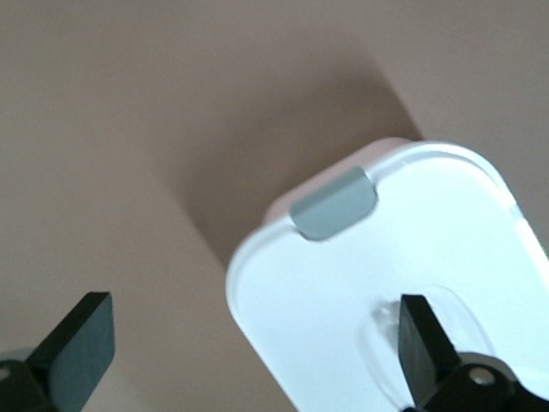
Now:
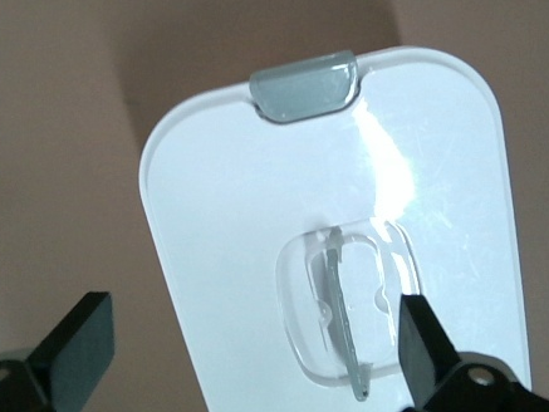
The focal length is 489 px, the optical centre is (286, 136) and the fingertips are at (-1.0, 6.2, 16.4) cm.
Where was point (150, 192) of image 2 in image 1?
[243, 319]
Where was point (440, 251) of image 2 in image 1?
[485, 295]
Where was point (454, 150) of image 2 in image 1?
[470, 216]
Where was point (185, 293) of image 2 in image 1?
[293, 384]
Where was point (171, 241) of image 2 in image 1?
[270, 350]
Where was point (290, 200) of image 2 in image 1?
[351, 292]
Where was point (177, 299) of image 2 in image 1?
[288, 391]
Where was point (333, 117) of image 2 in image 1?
[363, 222]
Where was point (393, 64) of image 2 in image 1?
[399, 167]
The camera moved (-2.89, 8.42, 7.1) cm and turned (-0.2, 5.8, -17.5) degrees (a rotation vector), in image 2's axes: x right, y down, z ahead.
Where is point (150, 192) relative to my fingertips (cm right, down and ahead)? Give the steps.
Match in image 1: (243, 319)
Lens distortion: small
Without the rotation = (243, 319) rotated by (0.2, -5.8, 17.5) degrees = (139, 291)
Disparity in y = 291 - 192 = 99 px
Pixels from centre = 291 - 136 = 155 px
Depth = (focal length × move down - pixels from centre × move ahead) / disparity = (489 × 8.42 - 155 × 7.1) / 99 = (4117.38 - 1100.5) / 99 = 3016.88 / 99 = 30.5 cm
Right of the camera ≈ -8.6 cm
Down from the camera ≈ 3.6 cm
Offset = (right, down, depth) - fingertips = (-8.6, 3.6, 30.5) - (-1.0, 6.2, 16.4) = (-7.6, -2.6, 14.1) cm
If I closed now, would that point be between the fingertips? no
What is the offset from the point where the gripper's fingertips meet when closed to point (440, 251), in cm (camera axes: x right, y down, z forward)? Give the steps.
Match in image 1: (485, 295)
Lens distortion: small
Without the rotation = (485, 295) rotated by (0.2, -5.8, 17.5) degrees = (376, 332)
Disparity in y = 332 - 251 = 81 px
Pixels from centre = 332 - 136 = 196 px
Depth = (focal length × move down - pixels from centre × move ahead) / disparity = (489 × 8.42 - 196 × 7.1) / 81 = (4117.38 - 1391.6) / 81 = 2725.78 / 81 = 33.7 cm
Right of the camera = (x - centre x) × depth / focal length = (440 - 286) × 33.7 / 489 = 10.6 cm
Down from the camera = (y - centre y) × depth / focal length = (251 - 136) × 33.7 / 489 = 7.9 cm
Offset = (right, down, depth) - fingertips = (10.6, 7.9, 33.7) - (-1.0, 6.2, 16.4) = (11.6, 1.7, 17.3) cm
If I closed now, would that point be between the fingertips? no
